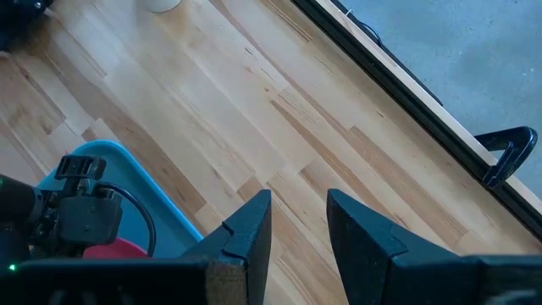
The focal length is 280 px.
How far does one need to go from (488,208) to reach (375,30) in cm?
115.0

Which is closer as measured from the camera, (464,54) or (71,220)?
(71,220)

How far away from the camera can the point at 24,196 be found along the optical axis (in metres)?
0.267

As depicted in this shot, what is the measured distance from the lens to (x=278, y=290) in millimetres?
412

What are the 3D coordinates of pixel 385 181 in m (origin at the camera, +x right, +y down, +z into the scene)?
(0.165, 0.043, 0.414)

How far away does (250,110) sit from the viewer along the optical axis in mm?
440

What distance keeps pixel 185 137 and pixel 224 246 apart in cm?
40.8

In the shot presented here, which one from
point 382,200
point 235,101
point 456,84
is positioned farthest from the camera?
point 456,84

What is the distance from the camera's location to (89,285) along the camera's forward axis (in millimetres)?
35

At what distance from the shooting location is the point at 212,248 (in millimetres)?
61

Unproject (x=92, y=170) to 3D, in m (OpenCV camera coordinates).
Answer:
(-0.236, 0.023, 0.350)

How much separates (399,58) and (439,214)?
1.092 meters

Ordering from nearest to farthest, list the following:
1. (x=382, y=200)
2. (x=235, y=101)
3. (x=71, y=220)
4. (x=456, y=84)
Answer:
1. (x=71, y=220)
2. (x=382, y=200)
3. (x=235, y=101)
4. (x=456, y=84)

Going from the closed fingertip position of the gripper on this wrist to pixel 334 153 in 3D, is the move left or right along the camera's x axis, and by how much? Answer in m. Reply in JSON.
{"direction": "right", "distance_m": 0.078}

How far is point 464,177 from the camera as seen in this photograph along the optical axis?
15.94 inches

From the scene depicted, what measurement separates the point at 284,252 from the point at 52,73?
19.56 inches

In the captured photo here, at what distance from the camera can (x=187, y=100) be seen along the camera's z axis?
0.450 meters

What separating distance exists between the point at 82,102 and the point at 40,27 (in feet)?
0.539

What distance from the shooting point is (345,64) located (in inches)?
17.08

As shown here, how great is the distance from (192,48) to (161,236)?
0.309 m

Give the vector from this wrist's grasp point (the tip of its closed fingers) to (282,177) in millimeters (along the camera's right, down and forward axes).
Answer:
(-1, 19, 318)

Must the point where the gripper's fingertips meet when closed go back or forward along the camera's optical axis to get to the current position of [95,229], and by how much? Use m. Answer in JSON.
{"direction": "forward", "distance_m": 0.182}

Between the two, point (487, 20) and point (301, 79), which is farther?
point (487, 20)

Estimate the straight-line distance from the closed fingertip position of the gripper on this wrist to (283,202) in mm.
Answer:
320

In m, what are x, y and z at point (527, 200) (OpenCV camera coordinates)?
(0.352, 0.067, 0.382)

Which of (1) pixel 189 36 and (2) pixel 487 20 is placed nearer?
(1) pixel 189 36

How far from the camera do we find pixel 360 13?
1.330 m
